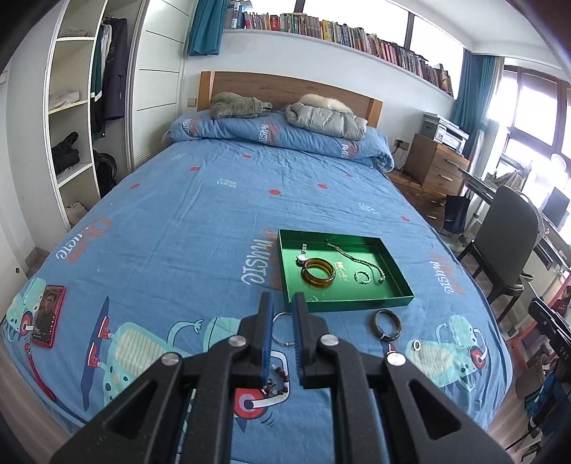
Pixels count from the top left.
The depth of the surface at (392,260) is 53 cm.
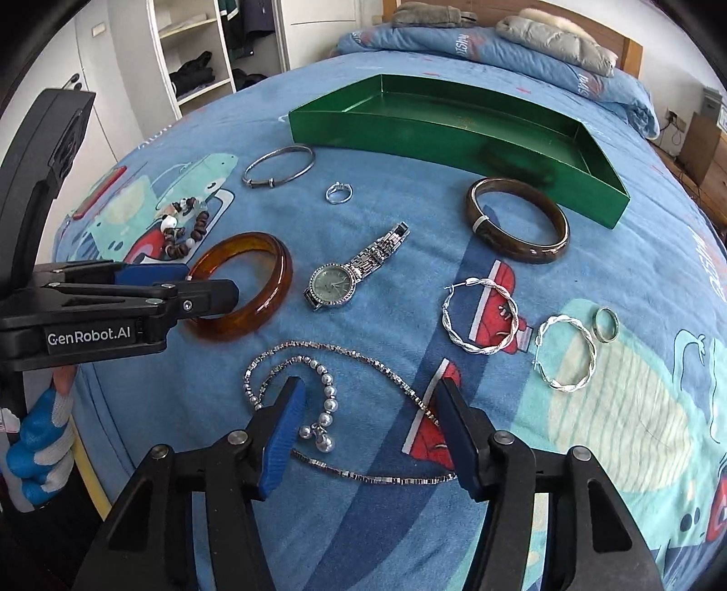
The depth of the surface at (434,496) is 9 cm.
